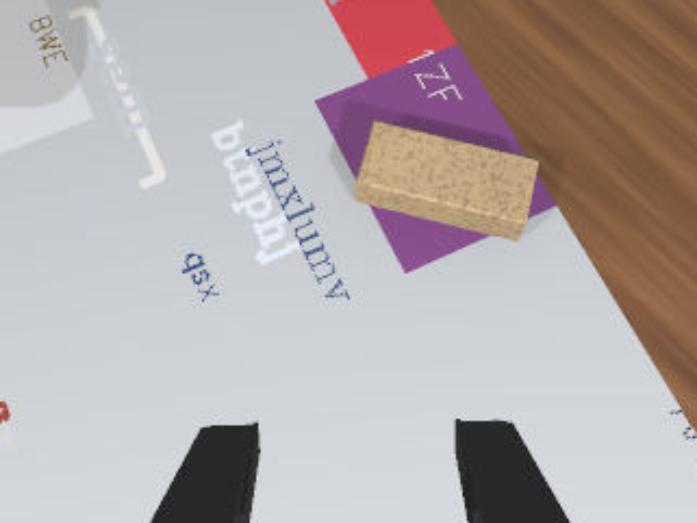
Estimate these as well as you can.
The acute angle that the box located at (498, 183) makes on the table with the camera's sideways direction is 15°.
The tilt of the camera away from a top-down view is 20°.
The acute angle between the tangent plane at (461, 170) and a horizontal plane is 0°.
